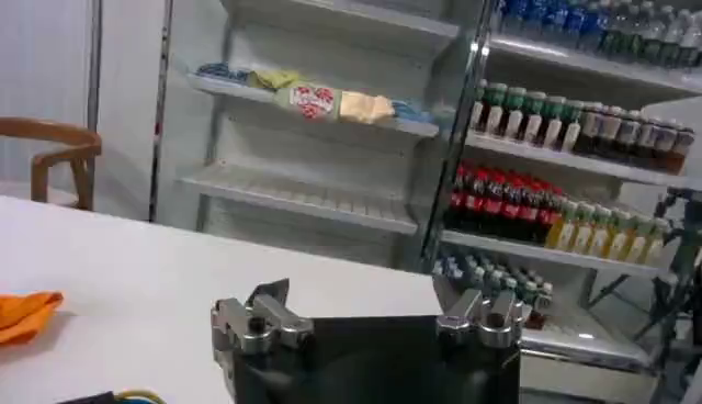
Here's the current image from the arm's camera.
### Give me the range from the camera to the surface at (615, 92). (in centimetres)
about 144.4 centimetres

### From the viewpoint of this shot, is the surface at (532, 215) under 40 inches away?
nope

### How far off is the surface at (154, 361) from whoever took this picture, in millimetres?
about 361 millimetres

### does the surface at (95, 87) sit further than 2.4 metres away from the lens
nope

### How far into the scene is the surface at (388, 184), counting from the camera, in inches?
about 65.6 inches

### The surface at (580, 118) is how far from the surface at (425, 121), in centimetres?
about 56.3 centimetres

